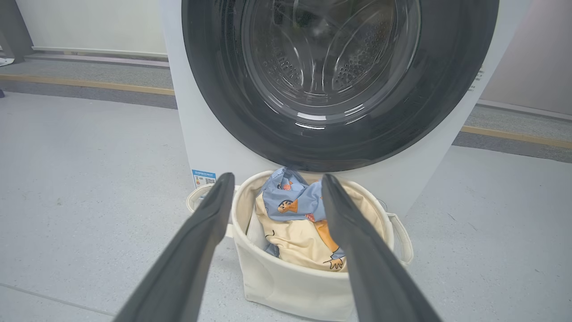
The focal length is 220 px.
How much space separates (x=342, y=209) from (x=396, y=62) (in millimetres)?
399

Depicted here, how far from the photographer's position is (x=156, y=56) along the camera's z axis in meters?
1.38

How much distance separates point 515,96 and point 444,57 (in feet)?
4.96

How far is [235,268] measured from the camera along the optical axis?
1.804 feet

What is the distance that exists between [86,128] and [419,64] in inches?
53.70

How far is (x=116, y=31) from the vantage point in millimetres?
1301

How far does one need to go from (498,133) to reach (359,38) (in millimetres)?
1200

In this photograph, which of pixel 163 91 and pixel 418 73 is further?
pixel 163 91

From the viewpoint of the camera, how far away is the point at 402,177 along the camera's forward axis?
0.53m

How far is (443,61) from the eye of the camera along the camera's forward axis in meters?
0.34

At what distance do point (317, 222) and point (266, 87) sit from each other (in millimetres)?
294

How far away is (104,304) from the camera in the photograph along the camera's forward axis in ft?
1.51

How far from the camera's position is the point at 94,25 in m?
1.29

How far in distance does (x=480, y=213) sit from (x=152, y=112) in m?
1.57

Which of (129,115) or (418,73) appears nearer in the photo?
(418,73)

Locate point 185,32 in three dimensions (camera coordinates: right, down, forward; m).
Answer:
(-0.171, -0.215, 0.371)

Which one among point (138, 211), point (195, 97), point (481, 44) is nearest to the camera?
point (481, 44)

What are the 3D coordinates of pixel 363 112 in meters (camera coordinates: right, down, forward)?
(0.158, -0.092, 0.444)

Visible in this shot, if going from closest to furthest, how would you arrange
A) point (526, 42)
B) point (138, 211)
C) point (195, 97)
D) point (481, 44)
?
point (481, 44) → point (195, 97) → point (138, 211) → point (526, 42)

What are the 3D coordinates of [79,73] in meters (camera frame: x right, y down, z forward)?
(-1.232, -0.510, 1.269)

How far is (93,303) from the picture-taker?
0.46 metres

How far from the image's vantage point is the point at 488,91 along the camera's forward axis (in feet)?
4.19

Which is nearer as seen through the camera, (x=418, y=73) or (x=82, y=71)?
(x=418, y=73)
